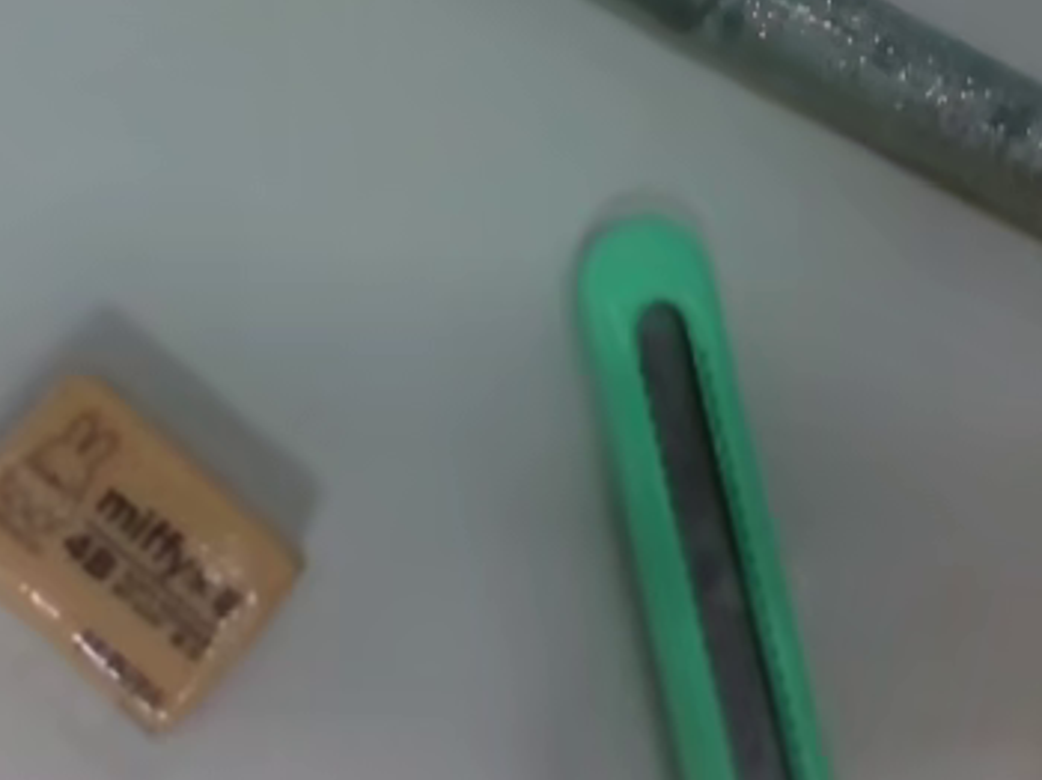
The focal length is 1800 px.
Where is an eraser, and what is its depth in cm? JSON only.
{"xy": [87, 522], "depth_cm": 17.6}
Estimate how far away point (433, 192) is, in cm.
20.1
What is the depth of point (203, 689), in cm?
17.7
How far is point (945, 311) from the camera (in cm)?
21.2
